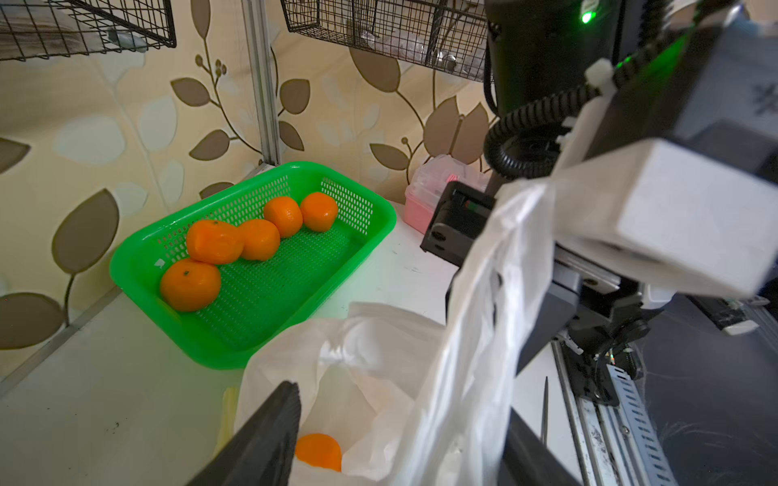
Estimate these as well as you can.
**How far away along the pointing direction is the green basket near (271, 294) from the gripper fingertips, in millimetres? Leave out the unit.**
305

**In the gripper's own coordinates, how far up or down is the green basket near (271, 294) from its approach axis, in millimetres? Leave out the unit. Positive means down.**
190

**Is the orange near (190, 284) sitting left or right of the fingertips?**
left

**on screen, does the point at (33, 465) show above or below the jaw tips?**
below

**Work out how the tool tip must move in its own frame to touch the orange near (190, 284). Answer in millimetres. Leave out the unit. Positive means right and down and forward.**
(-280, 136, 255)

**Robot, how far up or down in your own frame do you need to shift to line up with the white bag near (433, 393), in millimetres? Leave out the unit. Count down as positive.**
-14

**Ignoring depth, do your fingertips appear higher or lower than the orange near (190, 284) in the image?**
lower

